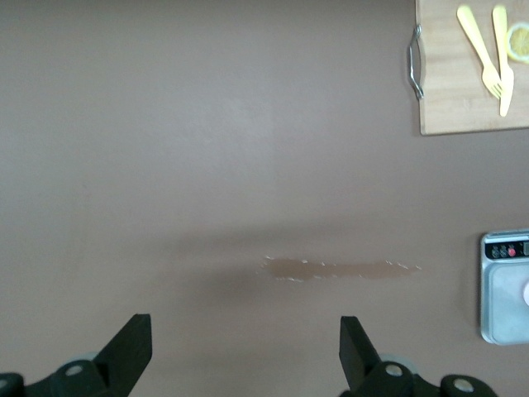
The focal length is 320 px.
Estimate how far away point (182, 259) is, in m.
0.54
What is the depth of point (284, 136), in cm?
53.1
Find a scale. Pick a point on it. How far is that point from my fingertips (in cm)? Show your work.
Where the fingertips would meet: pixel (246, 323), depth ≈ 16.4 cm
Scale: pixel (504, 248), depth ≈ 55.3 cm
Ahead = object depth − fingertip depth = 55.3 − 16.4 = 38.9 cm
Right of the fingertips ≈ 42.4 cm
Down from the fingertips ≈ 1.9 cm
Distance = √(ahead² + right² + down²) = √(38.9² + 42.4² + 1.9²) = 57.6 cm
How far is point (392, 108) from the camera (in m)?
0.54
